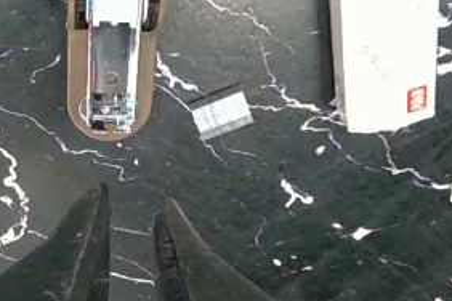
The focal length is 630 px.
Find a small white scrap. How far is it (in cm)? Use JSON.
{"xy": [220, 112], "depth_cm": 21.5}
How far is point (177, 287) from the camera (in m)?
0.09
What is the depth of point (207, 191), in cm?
23.0
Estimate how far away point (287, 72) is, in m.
0.21
